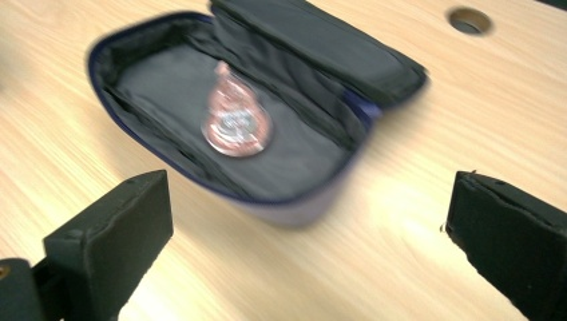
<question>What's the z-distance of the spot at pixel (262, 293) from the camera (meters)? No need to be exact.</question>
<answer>It's about 0.19m away.</answer>
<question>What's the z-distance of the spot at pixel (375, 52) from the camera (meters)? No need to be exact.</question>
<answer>It's about 0.24m away.</answer>
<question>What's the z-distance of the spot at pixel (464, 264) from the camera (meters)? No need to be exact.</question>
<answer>It's about 0.20m away.</answer>
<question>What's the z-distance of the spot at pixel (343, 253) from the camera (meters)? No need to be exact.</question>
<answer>It's about 0.20m away.</answer>
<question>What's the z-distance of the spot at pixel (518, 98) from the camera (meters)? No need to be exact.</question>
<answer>It's about 0.27m away.</answer>
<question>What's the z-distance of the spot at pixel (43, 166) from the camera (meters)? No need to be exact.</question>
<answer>It's about 0.23m away.</answer>
